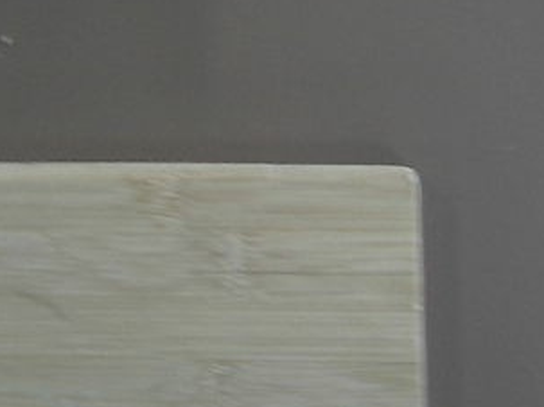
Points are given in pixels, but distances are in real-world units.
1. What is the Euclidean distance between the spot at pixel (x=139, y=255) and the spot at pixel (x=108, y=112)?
2.0 inches.
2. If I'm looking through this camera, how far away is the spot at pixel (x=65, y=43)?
10.9 inches.
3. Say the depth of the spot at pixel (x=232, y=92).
11.0 inches.
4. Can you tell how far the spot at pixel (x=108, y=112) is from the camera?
11.1 inches.
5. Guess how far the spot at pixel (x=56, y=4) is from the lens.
10.8 inches.
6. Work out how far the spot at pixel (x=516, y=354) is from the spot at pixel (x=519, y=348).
0.1 inches.
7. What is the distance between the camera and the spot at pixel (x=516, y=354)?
11.4 inches.
